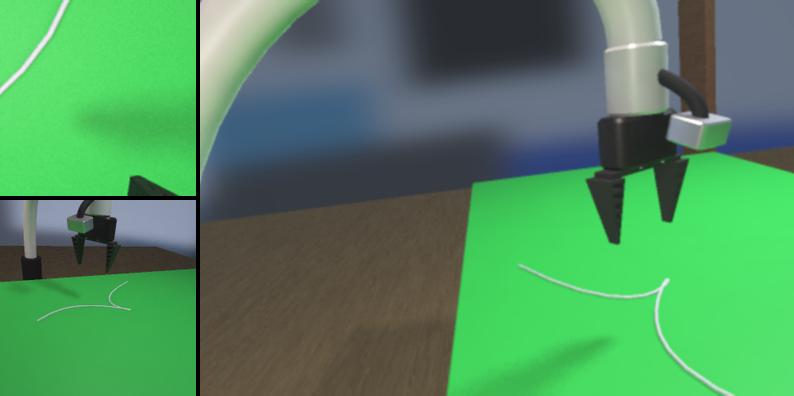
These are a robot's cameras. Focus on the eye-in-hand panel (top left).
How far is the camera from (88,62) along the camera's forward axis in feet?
0.699

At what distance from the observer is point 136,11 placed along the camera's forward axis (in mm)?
213

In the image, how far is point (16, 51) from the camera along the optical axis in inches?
7.79

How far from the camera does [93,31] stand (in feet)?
0.683

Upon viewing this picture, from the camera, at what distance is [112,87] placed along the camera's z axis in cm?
22.3
